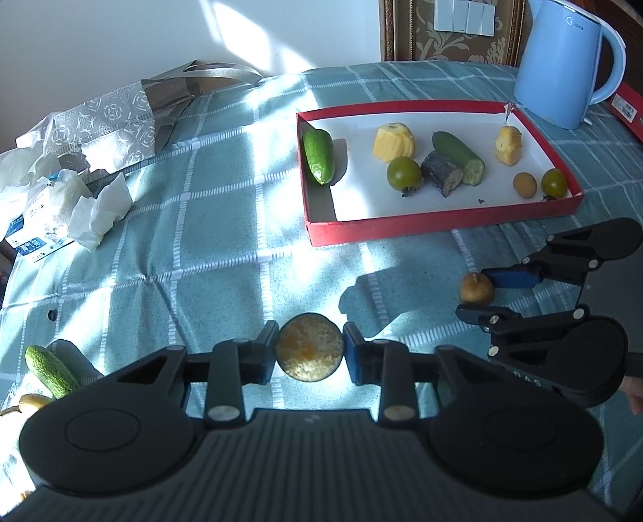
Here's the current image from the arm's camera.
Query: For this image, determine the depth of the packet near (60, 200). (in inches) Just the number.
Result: 11
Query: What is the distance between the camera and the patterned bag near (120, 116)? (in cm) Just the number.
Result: 34
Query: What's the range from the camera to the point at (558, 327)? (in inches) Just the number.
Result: 5
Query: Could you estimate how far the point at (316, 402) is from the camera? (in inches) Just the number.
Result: 8
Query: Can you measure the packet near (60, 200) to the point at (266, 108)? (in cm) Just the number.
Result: 33
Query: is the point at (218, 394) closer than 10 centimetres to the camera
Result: yes
